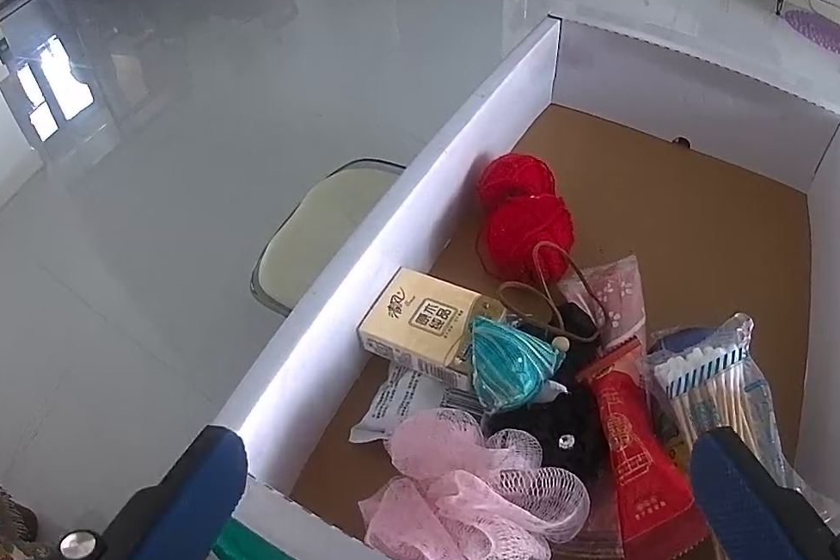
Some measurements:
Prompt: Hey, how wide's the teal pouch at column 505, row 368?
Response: 0.05 metres

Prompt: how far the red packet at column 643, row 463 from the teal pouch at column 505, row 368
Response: 0.09 metres

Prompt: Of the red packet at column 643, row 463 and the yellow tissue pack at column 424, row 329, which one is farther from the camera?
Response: the yellow tissue pack

